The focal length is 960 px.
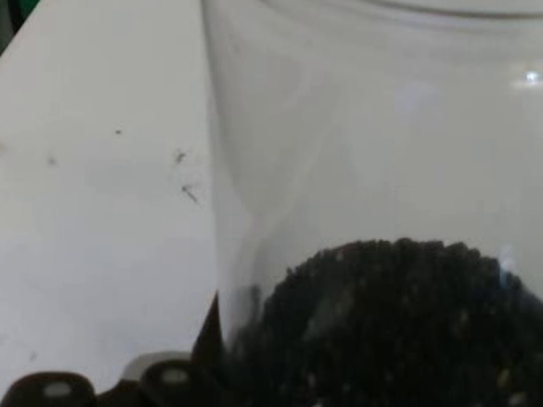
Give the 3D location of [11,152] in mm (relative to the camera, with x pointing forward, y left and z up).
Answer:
(354, 97, 19)

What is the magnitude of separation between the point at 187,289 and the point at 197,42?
0.143 meters

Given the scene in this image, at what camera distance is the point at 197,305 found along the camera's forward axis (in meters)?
0.297

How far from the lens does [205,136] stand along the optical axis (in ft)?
1.181

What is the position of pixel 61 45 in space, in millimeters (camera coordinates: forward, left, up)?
(409, 90, 68)

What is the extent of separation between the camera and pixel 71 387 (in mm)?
137

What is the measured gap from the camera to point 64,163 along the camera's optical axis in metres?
0.349

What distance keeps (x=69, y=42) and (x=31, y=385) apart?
0.965 ft

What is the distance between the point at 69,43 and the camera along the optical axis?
41.0cm

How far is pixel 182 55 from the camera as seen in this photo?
402 millimetres

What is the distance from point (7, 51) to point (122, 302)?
15.8 centimetres

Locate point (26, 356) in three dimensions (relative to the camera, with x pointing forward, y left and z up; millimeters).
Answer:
(282, 72, -45)

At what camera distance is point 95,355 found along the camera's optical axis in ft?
0.929

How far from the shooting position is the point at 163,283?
0.998 ft

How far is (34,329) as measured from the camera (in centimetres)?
29.0
